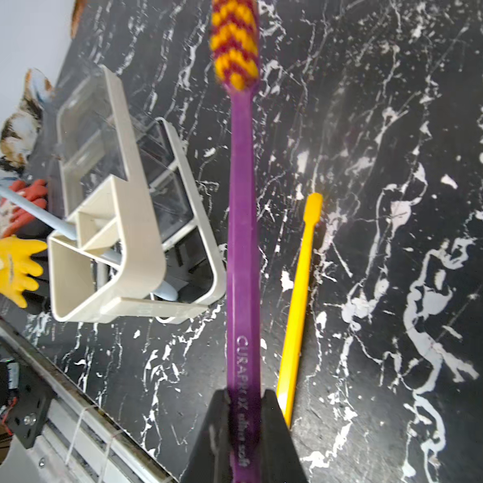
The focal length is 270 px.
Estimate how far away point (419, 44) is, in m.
0.220
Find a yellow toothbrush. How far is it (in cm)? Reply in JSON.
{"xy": [291, 352], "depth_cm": 20.8}
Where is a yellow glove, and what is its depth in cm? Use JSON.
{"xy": [3, 255], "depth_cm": 44.0}
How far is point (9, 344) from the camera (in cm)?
43.1
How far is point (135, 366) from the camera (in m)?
0.296
